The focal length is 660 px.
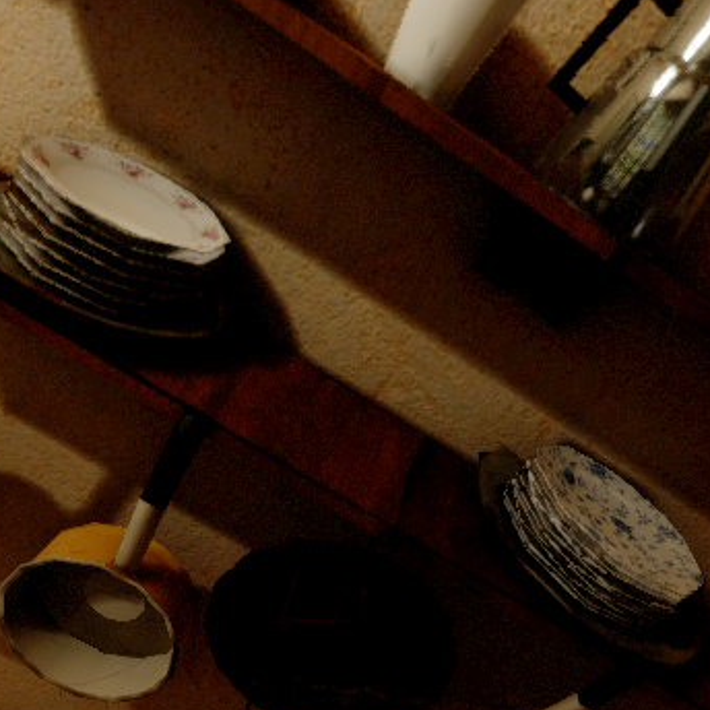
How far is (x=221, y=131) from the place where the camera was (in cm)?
93

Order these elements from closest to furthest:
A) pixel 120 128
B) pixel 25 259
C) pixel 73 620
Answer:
pixel 25 259, pixel 120 128, pixel 73 620

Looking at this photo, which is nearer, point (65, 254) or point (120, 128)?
point (65, 254)

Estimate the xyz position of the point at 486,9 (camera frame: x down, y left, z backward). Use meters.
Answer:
(-0.33, -0.13, -0.69)

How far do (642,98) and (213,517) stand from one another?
89cm

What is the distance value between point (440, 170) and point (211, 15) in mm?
335

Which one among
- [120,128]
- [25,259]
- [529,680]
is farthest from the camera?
[529,680]

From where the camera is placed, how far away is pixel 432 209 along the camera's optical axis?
909 mm

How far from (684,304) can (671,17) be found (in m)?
0.28

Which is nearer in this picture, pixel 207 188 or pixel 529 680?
pixel 207 188

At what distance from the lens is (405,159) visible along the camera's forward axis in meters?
0.90

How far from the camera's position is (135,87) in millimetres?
929

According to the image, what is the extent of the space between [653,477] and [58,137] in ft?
3.05

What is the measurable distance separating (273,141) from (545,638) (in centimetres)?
92

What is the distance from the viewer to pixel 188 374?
2.65 ft

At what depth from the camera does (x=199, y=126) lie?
3.05 ft

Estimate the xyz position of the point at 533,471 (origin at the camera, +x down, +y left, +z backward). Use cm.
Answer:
(16, -24, -87)

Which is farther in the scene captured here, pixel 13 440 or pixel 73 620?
pixel 13 440

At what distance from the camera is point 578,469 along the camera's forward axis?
948 millimetres

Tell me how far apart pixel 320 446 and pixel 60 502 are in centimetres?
61

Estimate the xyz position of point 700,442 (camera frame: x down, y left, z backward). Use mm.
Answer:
(134, -518, -943)

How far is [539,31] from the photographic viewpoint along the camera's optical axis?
0.82m

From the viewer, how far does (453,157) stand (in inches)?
34.8
